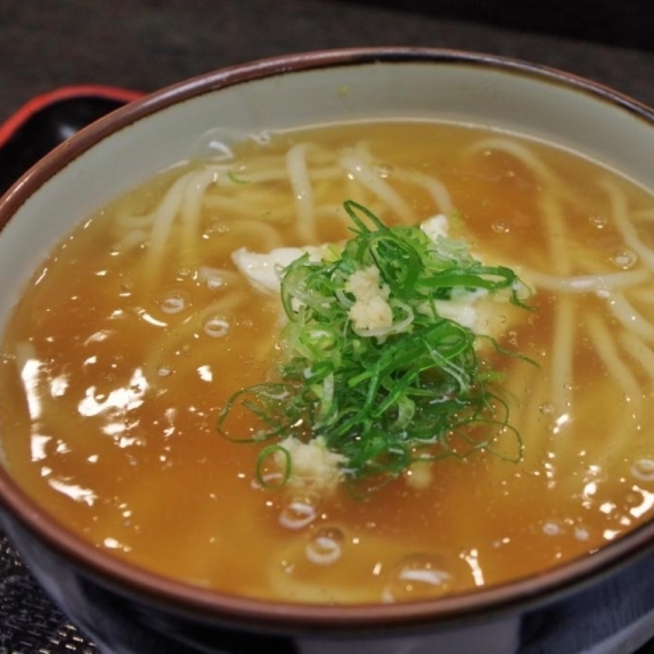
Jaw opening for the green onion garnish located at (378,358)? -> About 6.3 centimetres.
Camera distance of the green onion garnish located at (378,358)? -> About 32.0 centimetres.
